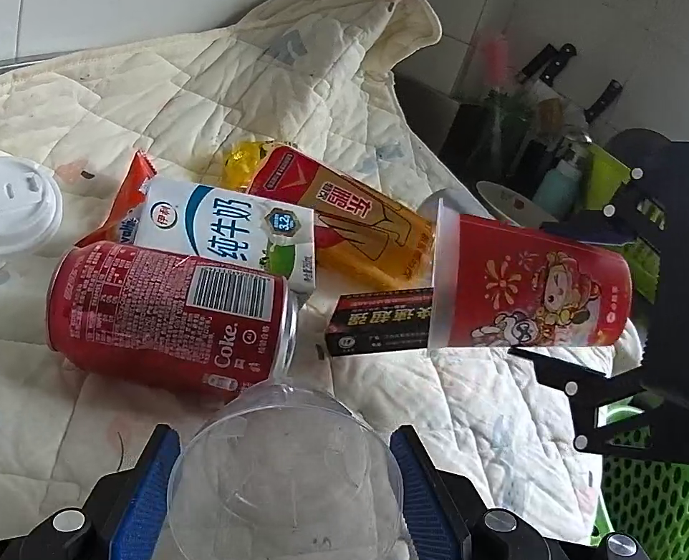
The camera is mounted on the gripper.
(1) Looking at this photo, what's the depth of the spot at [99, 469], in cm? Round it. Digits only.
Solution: 16
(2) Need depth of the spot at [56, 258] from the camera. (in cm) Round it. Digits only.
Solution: 25
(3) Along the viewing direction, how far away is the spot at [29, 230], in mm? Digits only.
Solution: 240
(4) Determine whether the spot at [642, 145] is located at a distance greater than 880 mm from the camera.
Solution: no
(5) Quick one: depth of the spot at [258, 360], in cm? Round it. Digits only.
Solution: 18
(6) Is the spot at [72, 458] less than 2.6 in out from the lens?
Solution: no
